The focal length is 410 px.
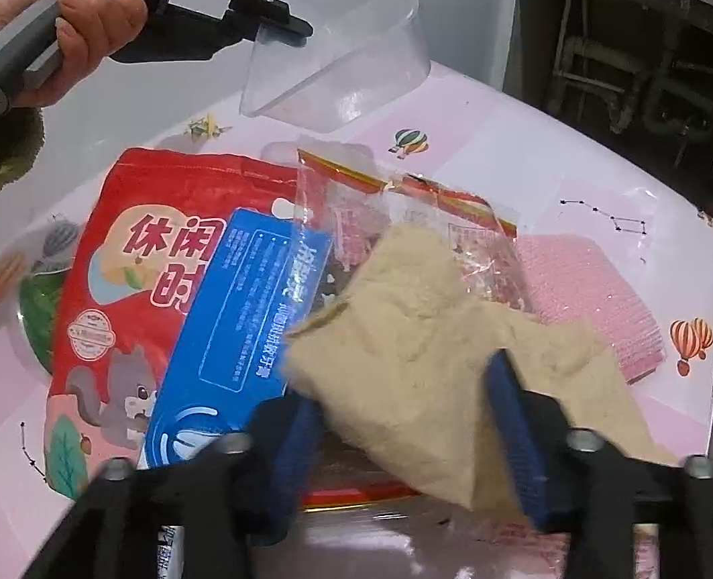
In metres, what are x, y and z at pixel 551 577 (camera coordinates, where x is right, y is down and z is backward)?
(0.087, 0.141, -0.146)

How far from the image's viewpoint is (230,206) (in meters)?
0.215

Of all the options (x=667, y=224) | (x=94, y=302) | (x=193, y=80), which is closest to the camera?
(x=94, y=302)

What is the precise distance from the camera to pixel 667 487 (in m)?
0.058

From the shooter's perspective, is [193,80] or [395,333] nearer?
[395,333]

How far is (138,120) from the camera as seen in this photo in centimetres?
40.2

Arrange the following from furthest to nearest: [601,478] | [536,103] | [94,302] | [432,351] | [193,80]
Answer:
[536,103] → [193,80] → [94,302] → [432,351] → [601,478]

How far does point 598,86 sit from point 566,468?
1574 millimetres

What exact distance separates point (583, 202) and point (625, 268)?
8.0cm

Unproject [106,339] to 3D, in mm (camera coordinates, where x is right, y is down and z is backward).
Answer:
(-124, 26, -177)

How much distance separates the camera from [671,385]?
0.200m

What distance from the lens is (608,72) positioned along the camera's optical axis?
1.122 m

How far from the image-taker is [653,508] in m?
0.056

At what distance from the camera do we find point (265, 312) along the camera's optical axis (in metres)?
0.159

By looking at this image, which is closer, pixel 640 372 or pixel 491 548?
pixel 491 548

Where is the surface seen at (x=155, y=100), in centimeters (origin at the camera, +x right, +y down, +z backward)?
(-24.2, -21.3, -40.6)

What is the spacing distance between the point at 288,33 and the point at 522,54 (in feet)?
3.618

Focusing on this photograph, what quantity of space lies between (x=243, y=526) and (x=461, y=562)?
0.143 metres

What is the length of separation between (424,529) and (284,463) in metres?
0.128

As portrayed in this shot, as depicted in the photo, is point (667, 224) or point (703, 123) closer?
point (667, 224)

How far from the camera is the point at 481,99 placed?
44.8 centimetres

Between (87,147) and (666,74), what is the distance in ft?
4.710

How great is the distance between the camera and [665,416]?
0.189 meters
